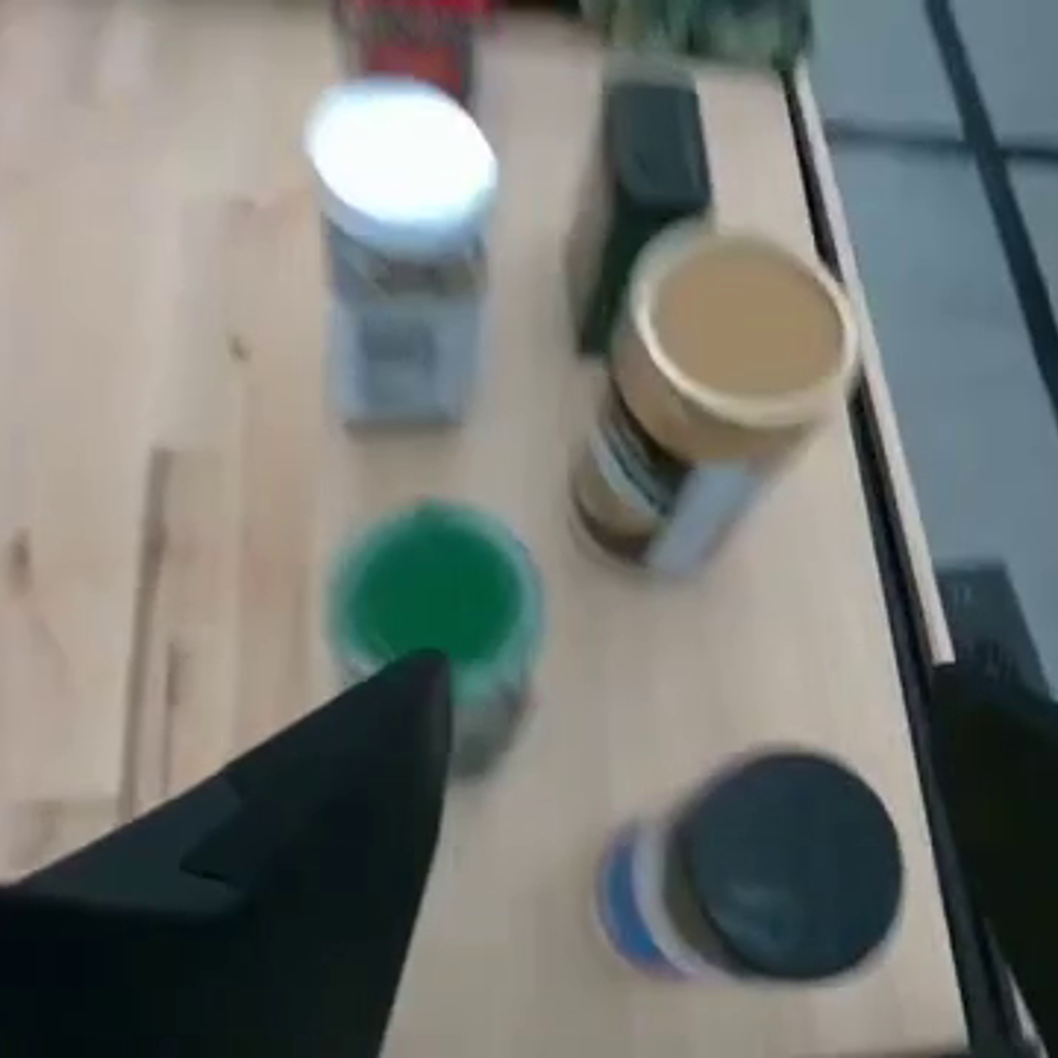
The real-world width of the tan cylinder at (x=736, y=342) is close to 2.0 inches.
Physically, the white-lidded jar at (x=404, y=160) is about 4.1 inches in length.
From the image, the width of the white-lidded jar at (x=404, y=160) is estimated at 1.6 inches.
The range from the camera to the dark lid at (x=789, y=856) is 7.1 inches.
The dark lid at (x=789, y=856) is approximately 1.6 inches in width.
The depth of the tan cylinder at (x=736, y=342) is 9.2 inches.
